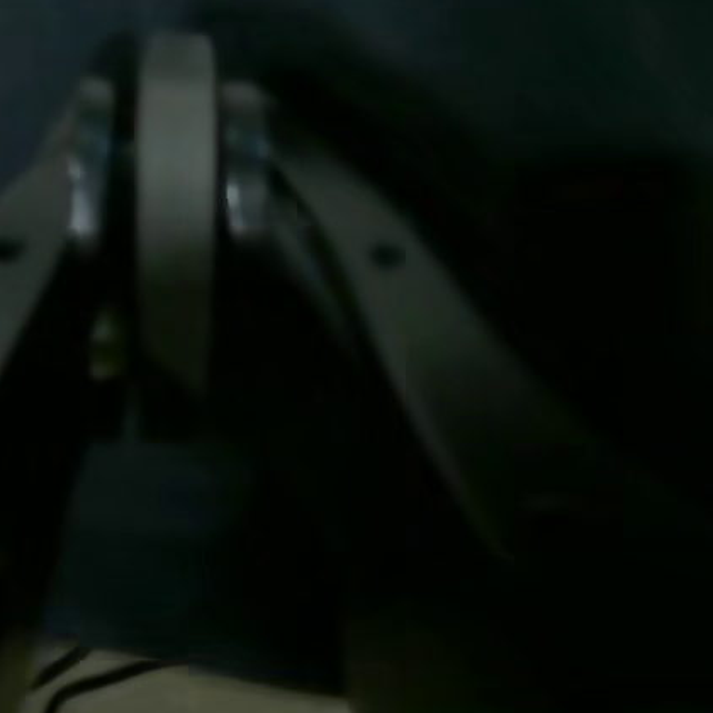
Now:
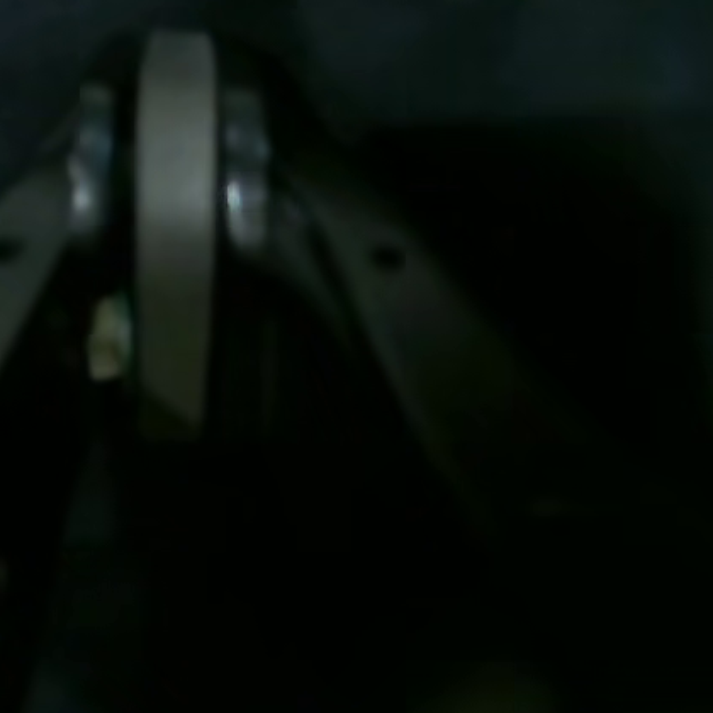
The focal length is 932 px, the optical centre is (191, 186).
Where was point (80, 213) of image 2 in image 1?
on the gripper
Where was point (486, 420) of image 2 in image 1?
on the gripper
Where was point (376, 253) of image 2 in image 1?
on the gripper
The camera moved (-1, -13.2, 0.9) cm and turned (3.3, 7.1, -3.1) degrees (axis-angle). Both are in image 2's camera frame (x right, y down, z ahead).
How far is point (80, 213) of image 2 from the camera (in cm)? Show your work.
In image 1: it moves with the camera, so can't triangulate
Depth ≈ 9.0 cm
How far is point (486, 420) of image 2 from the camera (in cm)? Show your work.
In image 1: it moves with the camera, so can't triangulate
Depth ≈ 6.5 cm
